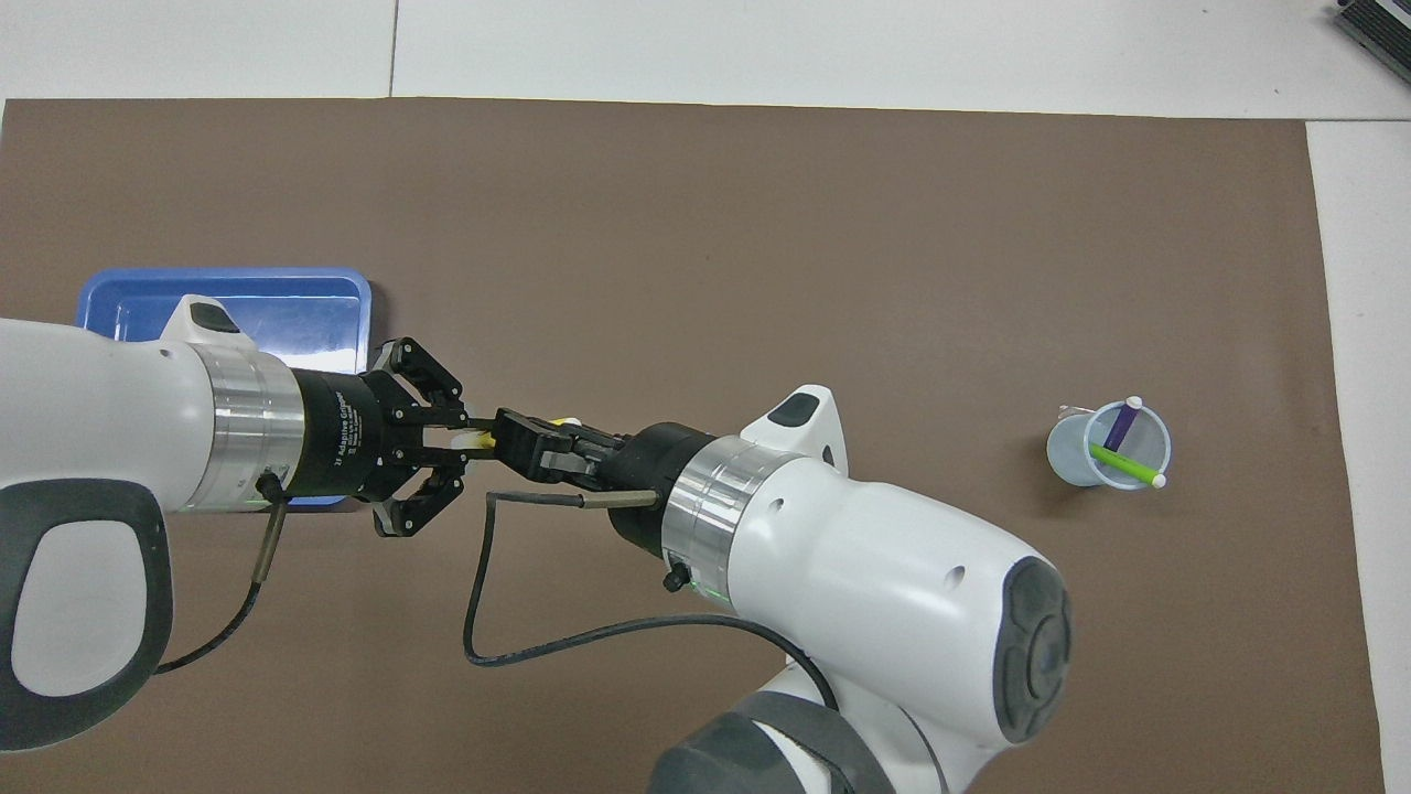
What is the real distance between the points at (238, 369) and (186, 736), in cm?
65.5
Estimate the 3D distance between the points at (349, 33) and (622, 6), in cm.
34.0
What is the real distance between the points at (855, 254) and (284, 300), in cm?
68.0
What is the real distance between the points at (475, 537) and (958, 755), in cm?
64.4
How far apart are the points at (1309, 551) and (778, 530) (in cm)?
84.4
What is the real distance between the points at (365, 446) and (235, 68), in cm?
75.9
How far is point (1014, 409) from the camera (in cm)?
88.8
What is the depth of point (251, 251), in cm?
89.4
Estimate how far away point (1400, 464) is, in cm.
88.1
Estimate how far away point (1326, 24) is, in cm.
96.4
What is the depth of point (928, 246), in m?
0.918
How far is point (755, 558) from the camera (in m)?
0.344
